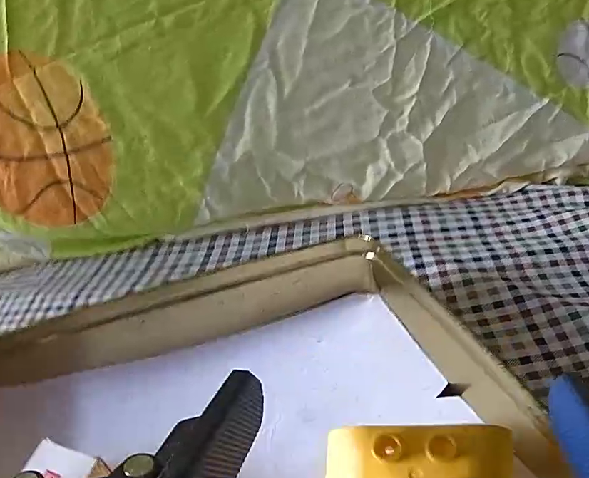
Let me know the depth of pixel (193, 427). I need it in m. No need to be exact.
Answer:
0.09 metres.
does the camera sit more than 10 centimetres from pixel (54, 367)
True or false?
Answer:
True.
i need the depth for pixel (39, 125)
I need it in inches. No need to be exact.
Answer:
12 inches.
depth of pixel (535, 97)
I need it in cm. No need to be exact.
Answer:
33 centimetres.
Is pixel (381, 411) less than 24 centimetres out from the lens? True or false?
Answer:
True.
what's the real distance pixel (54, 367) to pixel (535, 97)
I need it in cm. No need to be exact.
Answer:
43 centimetres.
